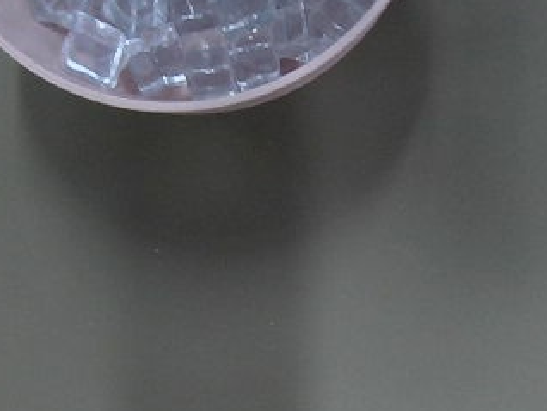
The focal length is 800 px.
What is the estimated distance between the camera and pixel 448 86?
38.0cm

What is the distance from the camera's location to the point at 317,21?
13.10 inches

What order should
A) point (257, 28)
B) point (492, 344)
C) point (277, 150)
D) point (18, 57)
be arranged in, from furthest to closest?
point (277, 150) > point (492, 344) > point (257, 28) > point (18, 57)

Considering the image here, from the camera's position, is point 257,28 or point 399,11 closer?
point 257,28

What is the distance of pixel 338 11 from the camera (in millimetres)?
329

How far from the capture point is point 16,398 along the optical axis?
1.298 ft

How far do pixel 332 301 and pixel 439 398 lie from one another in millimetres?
68

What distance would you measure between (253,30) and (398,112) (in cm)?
8.4

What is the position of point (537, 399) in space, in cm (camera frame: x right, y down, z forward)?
(12.4, 9.1, 35.9)

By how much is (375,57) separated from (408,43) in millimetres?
17

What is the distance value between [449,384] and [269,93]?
16.4cm

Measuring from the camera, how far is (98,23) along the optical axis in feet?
1.15

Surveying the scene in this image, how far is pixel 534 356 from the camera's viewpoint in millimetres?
362

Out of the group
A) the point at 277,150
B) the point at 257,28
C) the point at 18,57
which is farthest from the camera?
the point at 277,150

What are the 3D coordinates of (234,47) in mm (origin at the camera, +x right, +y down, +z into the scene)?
(-16, -66, 343)

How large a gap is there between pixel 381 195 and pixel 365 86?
5.3 centimetres

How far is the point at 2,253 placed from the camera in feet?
1.32

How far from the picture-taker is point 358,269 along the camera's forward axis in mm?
378

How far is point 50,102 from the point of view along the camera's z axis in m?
0.41

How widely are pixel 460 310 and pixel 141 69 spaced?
0.18 metres

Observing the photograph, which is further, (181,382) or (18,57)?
(181,382)

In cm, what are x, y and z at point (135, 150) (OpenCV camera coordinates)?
(-6.7, -2.6, 39.9)
